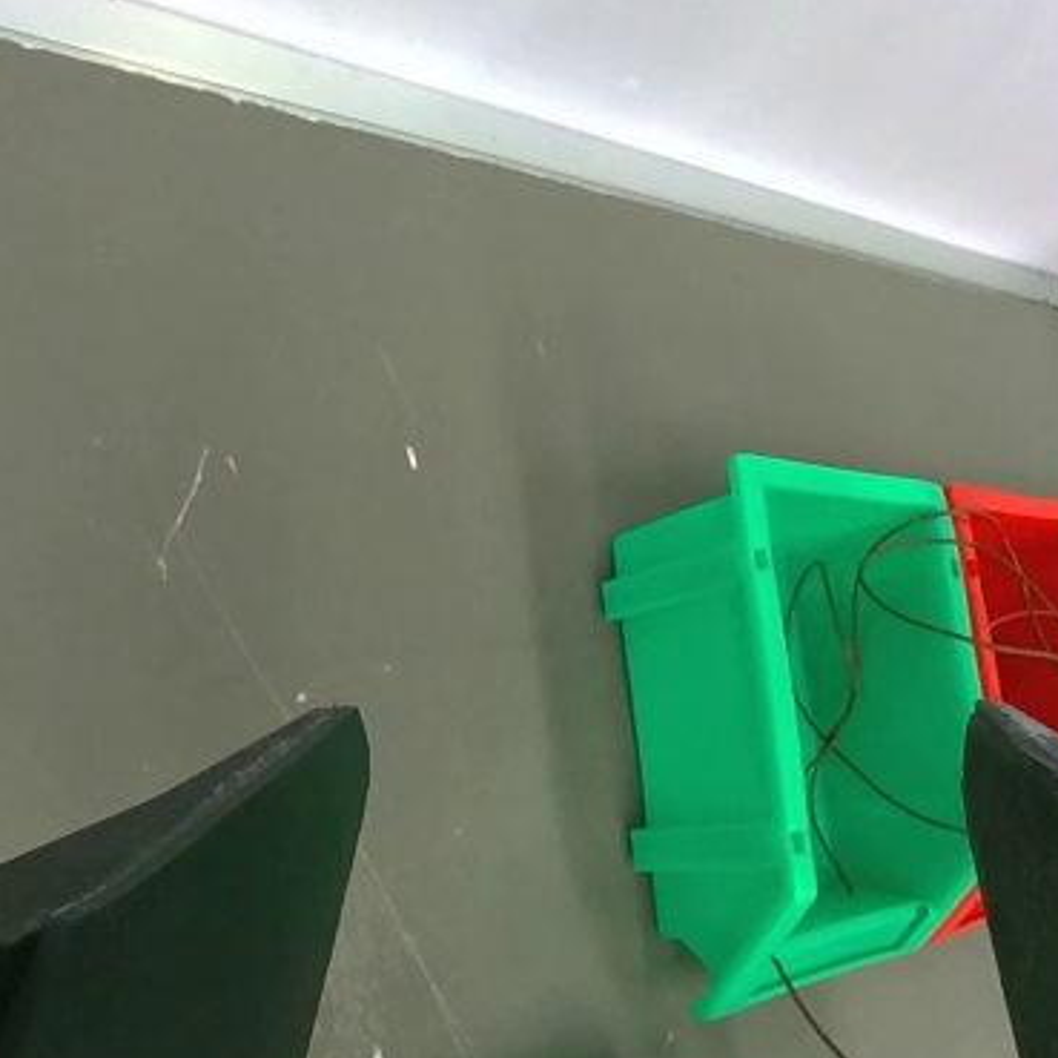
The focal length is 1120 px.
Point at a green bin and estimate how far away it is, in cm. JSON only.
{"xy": [764, 890], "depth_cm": 35.2}
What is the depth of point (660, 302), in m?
0.474
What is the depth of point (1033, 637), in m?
0.531
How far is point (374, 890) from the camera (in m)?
0.333
